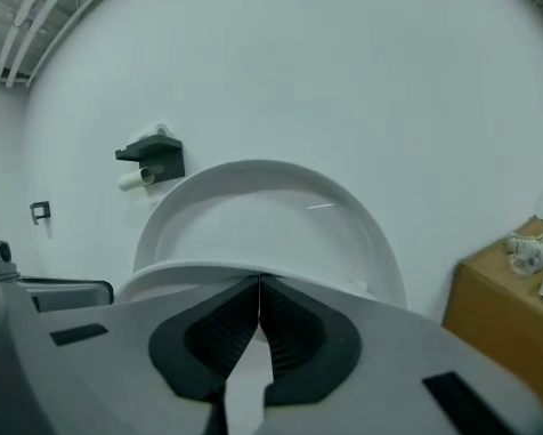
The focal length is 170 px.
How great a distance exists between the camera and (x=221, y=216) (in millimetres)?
220

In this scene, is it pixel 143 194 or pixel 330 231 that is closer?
pixel 330 231

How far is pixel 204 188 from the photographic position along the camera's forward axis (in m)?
0.207

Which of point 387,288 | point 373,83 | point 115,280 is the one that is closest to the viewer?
point 387,288

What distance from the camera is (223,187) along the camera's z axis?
210 millimetres

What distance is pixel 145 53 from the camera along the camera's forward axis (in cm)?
33.9

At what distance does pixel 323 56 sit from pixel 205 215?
0.449 meters

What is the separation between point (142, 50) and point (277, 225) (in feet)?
2.453

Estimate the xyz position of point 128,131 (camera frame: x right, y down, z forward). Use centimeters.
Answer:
(-45.7, -26.0, 40.3)

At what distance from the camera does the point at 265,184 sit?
0.205 metres

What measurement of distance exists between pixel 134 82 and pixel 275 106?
50.5cm

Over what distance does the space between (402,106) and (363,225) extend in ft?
1.202

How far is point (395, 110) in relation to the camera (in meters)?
0.315

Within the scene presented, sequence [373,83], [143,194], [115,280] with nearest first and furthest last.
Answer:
[373,83] → [143,194] → [115,280]

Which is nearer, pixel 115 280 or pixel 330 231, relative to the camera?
pixel 330 231

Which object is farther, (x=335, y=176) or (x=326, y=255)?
(x=335, y=176)

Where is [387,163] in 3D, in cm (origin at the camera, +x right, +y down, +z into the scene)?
(26.7, -11.4, 34.5)

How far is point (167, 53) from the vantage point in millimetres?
336

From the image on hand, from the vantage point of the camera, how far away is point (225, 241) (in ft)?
0.719

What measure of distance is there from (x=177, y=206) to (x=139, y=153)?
288 mm

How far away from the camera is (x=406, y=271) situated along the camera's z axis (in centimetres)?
39.0

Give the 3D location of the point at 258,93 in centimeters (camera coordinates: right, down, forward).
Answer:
(-2.8, -29.3, 34.5)

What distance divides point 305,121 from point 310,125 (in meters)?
0.015
